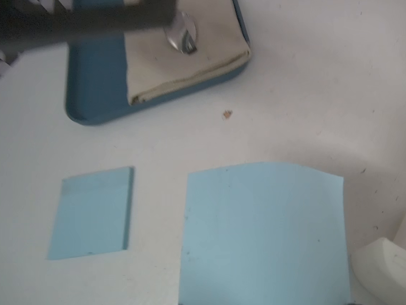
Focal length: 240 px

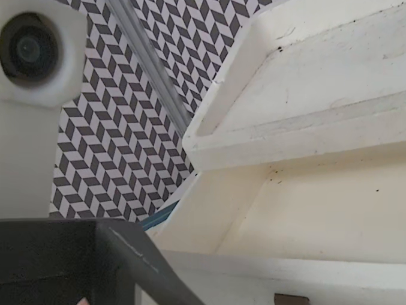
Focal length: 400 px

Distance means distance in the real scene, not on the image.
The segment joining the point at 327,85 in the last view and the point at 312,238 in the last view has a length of 10.7 centimetres.
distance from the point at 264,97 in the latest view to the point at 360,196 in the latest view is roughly 11.0 centimetres
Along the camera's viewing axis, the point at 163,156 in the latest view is 91.2 centimetres out.
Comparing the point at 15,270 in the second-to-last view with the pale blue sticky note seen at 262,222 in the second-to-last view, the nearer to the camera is the pale blue sticky note seen at 262,222 in the second-to-last view.
